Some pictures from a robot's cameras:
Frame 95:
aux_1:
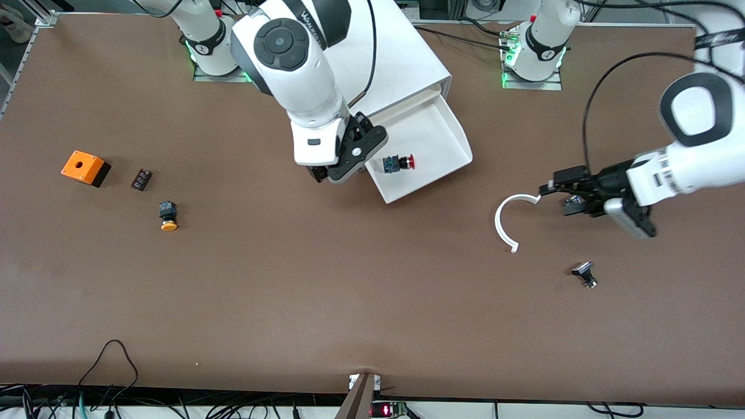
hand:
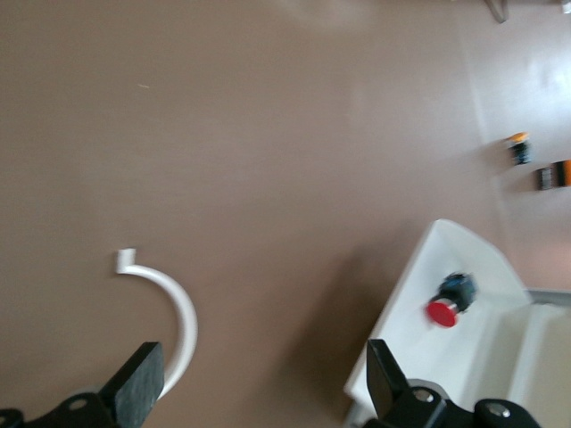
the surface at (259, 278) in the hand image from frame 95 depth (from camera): 18.9in
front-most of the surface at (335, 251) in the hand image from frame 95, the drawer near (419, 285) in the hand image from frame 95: the drawer near (419, 285) in the hand image from frame 95
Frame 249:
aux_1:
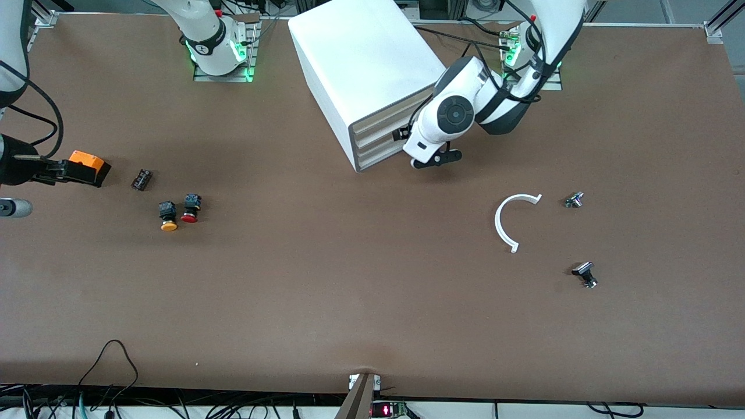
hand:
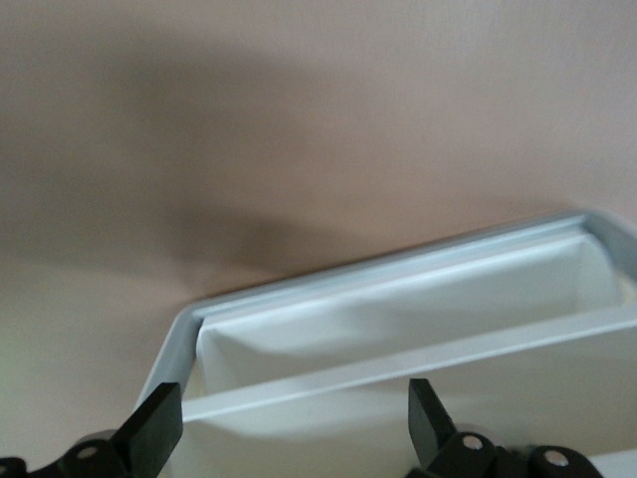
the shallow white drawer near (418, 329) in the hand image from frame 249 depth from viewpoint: 9.9in
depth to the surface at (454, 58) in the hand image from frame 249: 7.6in
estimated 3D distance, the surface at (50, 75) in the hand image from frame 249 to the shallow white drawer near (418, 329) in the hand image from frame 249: 10.0in
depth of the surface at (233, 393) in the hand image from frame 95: 17.6in
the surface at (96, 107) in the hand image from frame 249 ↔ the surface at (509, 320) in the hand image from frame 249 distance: 10.7in
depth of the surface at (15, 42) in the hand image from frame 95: 13.7in
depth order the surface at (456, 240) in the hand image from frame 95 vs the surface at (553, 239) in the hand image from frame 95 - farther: the surface at (553, 239) in the hand image from frame 95
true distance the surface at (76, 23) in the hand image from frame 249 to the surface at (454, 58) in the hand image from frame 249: 7.3in
